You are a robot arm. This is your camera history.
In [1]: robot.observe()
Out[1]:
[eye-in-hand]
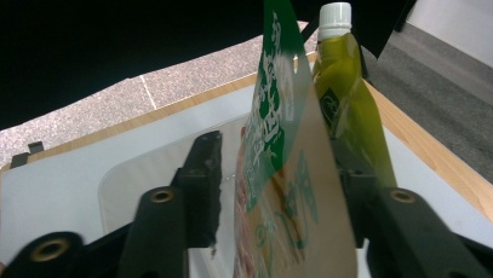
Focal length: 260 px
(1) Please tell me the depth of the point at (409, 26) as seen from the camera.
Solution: 1.54 m
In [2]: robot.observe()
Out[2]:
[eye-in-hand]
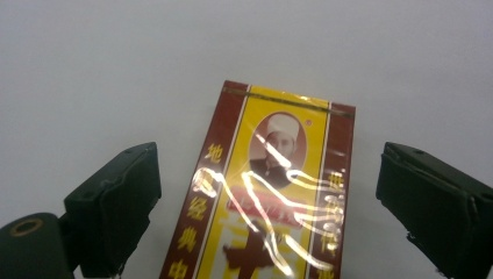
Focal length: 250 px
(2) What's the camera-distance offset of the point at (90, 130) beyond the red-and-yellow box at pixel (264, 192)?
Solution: 0.04 m
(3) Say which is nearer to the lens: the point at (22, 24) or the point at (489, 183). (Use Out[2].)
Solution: the point at (489, 183)
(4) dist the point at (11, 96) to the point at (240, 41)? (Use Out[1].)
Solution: 1.02 m
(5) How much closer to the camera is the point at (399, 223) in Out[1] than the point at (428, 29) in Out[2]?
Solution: 0.09 m
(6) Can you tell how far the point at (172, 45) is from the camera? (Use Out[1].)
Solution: 1.19 m
